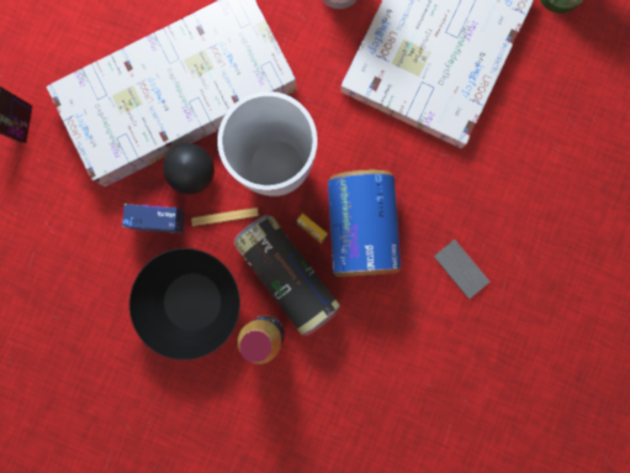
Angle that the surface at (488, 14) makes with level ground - 0 degrees
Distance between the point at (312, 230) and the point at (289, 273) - 5.3 centimeters
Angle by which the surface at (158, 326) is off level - 51 degrees
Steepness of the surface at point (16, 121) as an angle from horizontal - 90 degrees
